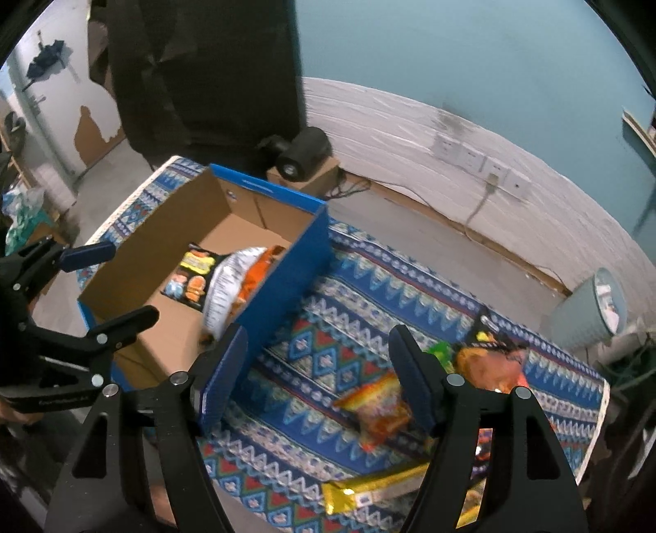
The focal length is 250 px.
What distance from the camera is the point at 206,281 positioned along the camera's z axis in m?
0.339

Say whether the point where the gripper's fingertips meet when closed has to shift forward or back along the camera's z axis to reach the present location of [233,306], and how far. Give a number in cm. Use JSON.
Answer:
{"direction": "forward", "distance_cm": 16.0}

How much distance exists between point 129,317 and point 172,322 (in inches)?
9.61

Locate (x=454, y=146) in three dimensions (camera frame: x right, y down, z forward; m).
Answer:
(0.419, -0.366, 0.632)

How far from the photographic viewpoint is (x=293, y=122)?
84.9cm

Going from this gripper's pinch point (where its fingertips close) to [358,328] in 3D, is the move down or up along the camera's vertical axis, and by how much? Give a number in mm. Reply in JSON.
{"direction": "down", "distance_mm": 44}

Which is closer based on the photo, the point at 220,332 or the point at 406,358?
the point at 406,358

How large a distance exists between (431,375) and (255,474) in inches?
10.77

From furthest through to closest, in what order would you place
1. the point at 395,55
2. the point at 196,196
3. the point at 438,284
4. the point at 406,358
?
1. the point at 395,55
2. the point at 196,196
3. the point at 438,284
4. the point at 406,358

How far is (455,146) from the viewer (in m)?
0.631

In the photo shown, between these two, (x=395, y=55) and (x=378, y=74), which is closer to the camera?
(x=395, y=55)

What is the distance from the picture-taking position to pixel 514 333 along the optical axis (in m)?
0.277

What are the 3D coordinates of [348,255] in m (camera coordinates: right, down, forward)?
(0.044, -0.014, 0.361)

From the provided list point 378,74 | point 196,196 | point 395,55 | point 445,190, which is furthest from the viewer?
point 445,190

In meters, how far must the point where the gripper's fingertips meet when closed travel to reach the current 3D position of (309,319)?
0.188

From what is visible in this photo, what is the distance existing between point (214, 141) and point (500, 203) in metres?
0.923

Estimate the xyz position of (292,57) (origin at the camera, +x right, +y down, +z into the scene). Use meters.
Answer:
(-0.083, -0.697, 0.632)

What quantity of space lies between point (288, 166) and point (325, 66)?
0.387 metres

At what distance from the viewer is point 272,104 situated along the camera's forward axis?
0.717 metres

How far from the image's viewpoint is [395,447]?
0.243 m

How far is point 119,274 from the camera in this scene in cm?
29.0

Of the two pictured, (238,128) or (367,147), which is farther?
(367,147)

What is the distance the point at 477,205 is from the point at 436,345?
68.4cm

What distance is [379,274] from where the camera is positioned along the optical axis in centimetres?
34.5

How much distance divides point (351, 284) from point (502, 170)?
64.7cm

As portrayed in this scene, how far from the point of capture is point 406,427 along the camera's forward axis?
25.7cm

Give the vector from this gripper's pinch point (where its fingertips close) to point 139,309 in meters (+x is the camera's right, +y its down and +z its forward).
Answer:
(-0.114, -0.009, 0.001)
